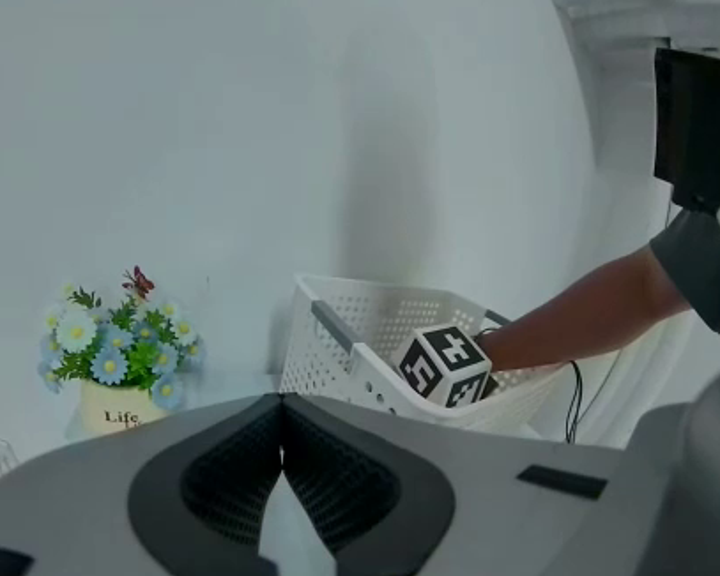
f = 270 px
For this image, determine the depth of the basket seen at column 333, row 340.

0.258 meters

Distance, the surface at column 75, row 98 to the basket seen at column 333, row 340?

0.459 meters

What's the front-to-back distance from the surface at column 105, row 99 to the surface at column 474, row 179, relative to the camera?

0.392 meters

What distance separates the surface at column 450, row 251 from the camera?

0.617 meters

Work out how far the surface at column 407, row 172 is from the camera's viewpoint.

0.480 meters

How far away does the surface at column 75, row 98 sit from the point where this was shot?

0.165 meters

